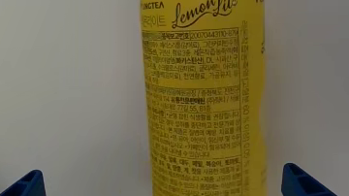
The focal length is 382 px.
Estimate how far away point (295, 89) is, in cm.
21.7
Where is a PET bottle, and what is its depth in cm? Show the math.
Pixel: (203, 126)
Edge pixels: (144, 86), (263, 83)
Apparent size = sqrt((263 - 144)^2 + (86 - 83)^2) = 119 px
Physical size: about 5.9 cm
Distance from the camera = focal length * physical size / apparent size = 382 * 5.9 / 119 = 18.9 cm
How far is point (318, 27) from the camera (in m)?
0.205
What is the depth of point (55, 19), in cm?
26.7
